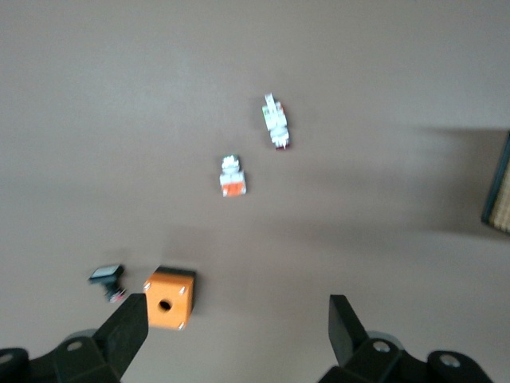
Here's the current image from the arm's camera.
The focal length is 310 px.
* **fingers to the orange box near <169, 289> forward along the gripper's axis:** 12.6in
* **the orange box near <169, 289> left/right of gripper:** left
